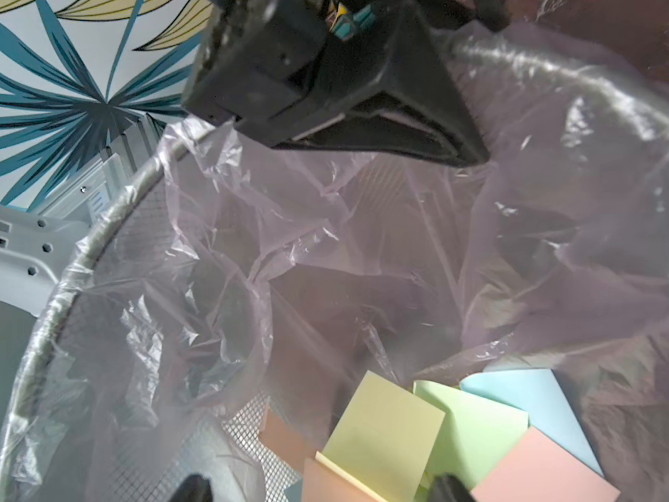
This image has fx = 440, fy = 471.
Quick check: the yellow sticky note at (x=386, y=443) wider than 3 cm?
Yes
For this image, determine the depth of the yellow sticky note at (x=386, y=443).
Approx. 25.2 cm
